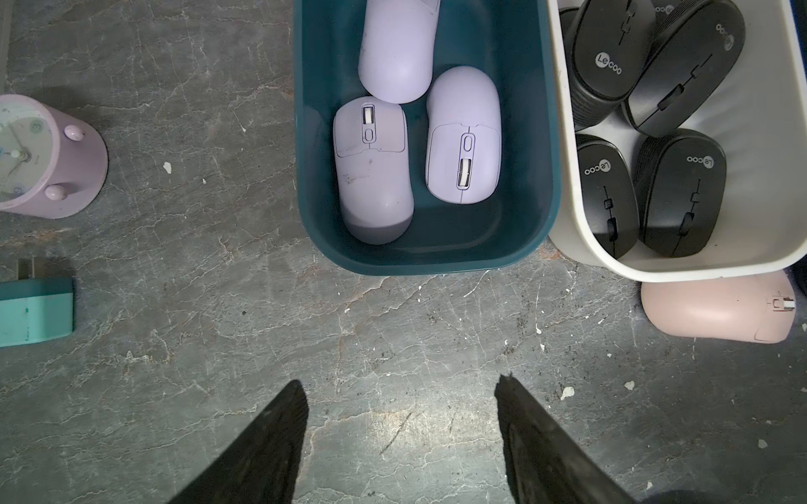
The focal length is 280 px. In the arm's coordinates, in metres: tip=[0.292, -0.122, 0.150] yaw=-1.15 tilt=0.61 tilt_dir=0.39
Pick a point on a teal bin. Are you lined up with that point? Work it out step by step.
Teal bin: at (491, 34)
Where the gripper would land, going straight down: (399, 331)
Error right in the picture ≈ 0.080 m
Error up in the picture ≈ 0.236 m
Picture right, in the arm's axes = (cos(yaw), sin(yaw)) = (cos(-1.15), sin(-1.15)) = (0.408, -0.913)
Picture up, in the arm's axes = (-sin(yaw), cos(yaw)) = (0.913, 0.408)
Move = error right × picture right + error up × picture up = 0.080 × (0.408, -0.913) + 0.236 × (0.913, 0.408) = (0.248, 0.023) m
Goal = tip + move = (0.292, -0.122) + (0.248, 0.023) = (0.540, -0.099) m
Length of the move = √(0.248² + 0.023²) = 0.249 m
Lined up (within 0.02 m)? 0.249 ≥ 0.02, so no
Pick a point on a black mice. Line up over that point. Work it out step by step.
Black mice: at (699, 40)
Where the gripper would land, going straight down: (399, 331)
Error right in the picture ≈ 0.207 m
Error up in the picture ≈ 0.191 m
Picture right, in the arm's axes = (cos(yaw), sin(yaw)) = (cos(-1.15), sin(-1.15)) = (0.408, -0.913)
Picture up, in the arm's axes = (-sin(yaw), cos(yaw)) = (0.913, 0.408)
Move = error right × picture right + error up × picture up = 0.207 × (0.408, -0.913) + 0.191 × (0.913, 0.408) = (0.259, -0.111) m
Goal = tip + move = (0.292, -0.122) + (0.259, -0.111) = (0.551, -0.233) m
Length of the move = √(0.259² + (-0.111)²) = 0.282 m
Lined up already (within 0.02 m)? 0.282 ≥ 0.02, so no
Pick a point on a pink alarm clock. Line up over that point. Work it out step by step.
Pink alarm clock: at (71, 148)
Where the gripper would land, going straight down: (399, 331)
Error right in the picture ≈ -0.251 m
Error up in the picture ≈ 0.134 m
Picture right, in the arm's axes = (cos(yaw), sin(yaw)) = (cos(-1.15), sin(-1.15)) = (0.408, -0.913)
Picture up, in the arm's axes = (-sin(yaw), cos(yaw)) = (0.913, 0.408)
Move = error right × picture right + error up × picture up = -0.251 × (0.408, -0.913) + 0.134 × (0.913, 0.408) = (0.020, 0.284) m
Goal = tip + move = (0.292, -0.122) + (0.020, 0.284) = (0.312, 0.162) m
Length of the move = √(0.020² + 0.284²) = 0.285 m
Lined up already (within 0.02 m)? 0.285 ≥ 0.02, so no
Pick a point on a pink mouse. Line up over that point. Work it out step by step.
Pink mouse: at (716, 307)
Where the gripper would land, going straight down: (399, 331)
Error right in the picture ≈ 0.227 m
Error up in the picture ≈ 0.019 m
Picture right, in the arm's axes = (cos(yaw), sin(yaw)) = (cos(-1.15), sin(-1.15)) = (0.408, -0.913)
Picture up, in the arm's axes = (-sin(yaw), cos(yaw)) = (0.913, 0.408)
Move = error right × picture right + error up × picture up = 0.227 × (0.408, -0.913) + 0.019 × (0.913, 0.408) = (0.110, -0.199) m
Goal = tip + move = (0.292, -0.122) + (0.110, -0.199) = (0.402, -0.321) m
Length of the move = √(0.110² + (-0.199)²) = 0.227 m
Lined up already (within 0.02 m)? 0.227 ≥ 0.02, so no
